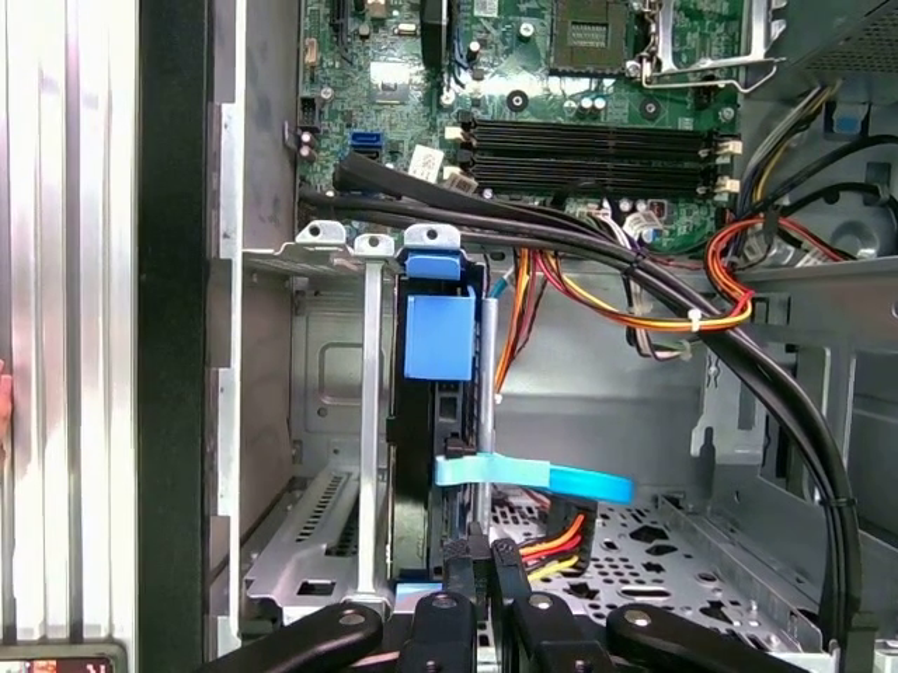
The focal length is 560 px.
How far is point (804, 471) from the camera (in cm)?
31.5
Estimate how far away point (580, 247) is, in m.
0.25
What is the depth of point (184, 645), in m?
0.16
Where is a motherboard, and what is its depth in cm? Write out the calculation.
Location: (497, 98)
Opposite edges: (299, 61), (719, 138)
Size in the image = √((719 − 299)² + (138 − 61)²) = 427 px
Actual size ≈ 23.2 cm
Depth = focal length × actual size / size in the image = 560 × 23.2 / 427 = 30.4 cm
